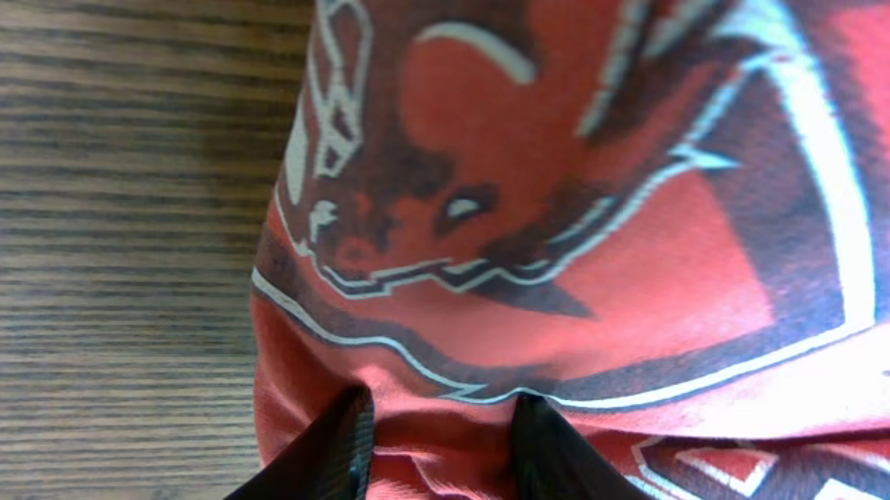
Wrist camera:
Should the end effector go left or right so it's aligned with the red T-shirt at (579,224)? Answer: The red T-shirt at (579,224)? right.
